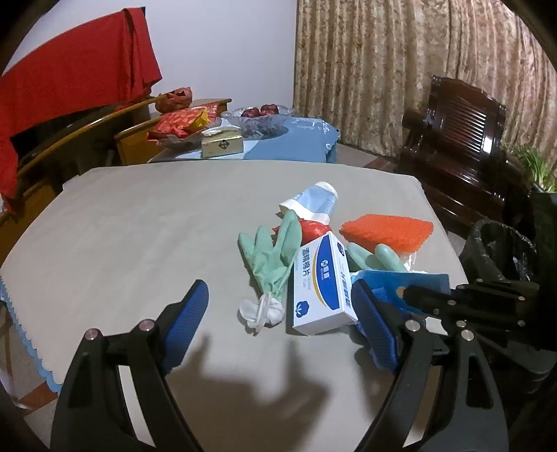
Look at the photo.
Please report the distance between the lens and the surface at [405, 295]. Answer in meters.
It's roughly 0.154m from the lens.

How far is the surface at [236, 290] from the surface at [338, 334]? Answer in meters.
My estimate is 0.129m.

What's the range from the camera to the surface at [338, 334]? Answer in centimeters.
The camera is 20.2cm from the surface at [338, 334].

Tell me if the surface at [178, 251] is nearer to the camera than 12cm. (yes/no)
no

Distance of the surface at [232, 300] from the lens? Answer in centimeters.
The depth is 23.7cm.

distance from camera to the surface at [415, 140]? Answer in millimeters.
1056mm, roughly.

